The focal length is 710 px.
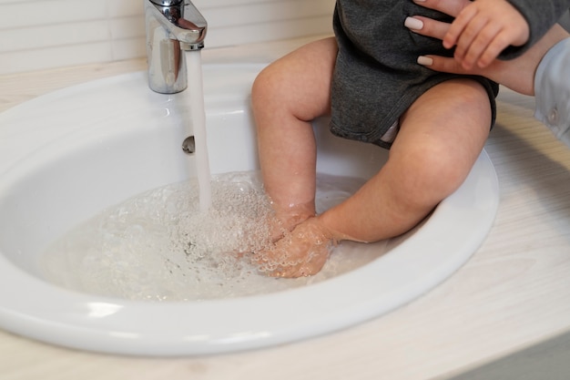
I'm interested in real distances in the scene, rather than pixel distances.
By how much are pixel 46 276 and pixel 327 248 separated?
0.32 metres

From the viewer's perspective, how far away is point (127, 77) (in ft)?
3.30

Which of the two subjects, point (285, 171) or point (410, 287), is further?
point (285, 171)

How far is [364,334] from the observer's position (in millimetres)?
588

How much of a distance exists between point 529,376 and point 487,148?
32 centimetres

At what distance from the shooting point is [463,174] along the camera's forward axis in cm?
73

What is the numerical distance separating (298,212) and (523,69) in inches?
12.4

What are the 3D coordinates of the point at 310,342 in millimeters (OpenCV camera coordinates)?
(20, 124, 580)

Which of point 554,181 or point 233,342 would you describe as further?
point 554,181

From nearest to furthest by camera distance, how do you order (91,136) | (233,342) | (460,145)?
(233,342)
(460,145)
(91,136)

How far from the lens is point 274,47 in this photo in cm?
112

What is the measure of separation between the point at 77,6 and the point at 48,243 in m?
0.36

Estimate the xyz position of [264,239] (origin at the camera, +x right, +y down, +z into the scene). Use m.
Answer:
(-0.03, 0.06, 0.89)

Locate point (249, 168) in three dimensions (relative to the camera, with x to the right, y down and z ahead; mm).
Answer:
(-51, -31, 1017)

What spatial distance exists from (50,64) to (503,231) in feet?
2.25

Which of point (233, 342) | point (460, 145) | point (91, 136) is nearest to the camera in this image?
point (233, 342)

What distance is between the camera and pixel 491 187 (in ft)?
2.52

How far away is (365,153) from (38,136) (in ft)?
1.43

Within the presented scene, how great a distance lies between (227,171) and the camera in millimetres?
1012

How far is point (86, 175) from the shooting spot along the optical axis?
0.90 meters

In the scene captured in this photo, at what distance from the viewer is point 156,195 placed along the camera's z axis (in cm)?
96

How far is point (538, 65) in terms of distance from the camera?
31.2 inches

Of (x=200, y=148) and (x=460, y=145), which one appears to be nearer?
(x=460, y=145)
